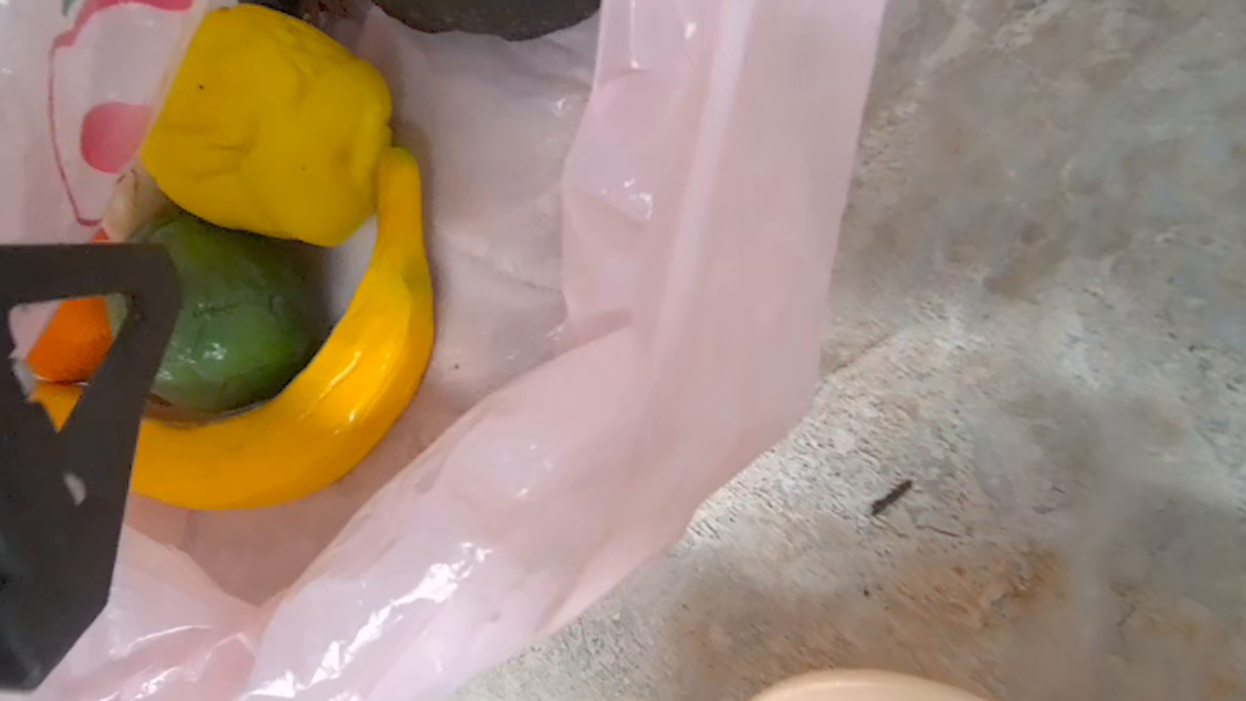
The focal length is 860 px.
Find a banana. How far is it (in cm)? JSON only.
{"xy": [349, 394], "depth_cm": 25.3}
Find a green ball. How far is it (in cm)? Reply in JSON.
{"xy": [231, 317], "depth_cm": 25.7}
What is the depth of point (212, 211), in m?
0.255
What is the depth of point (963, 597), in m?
0.187
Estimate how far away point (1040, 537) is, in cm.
18.1
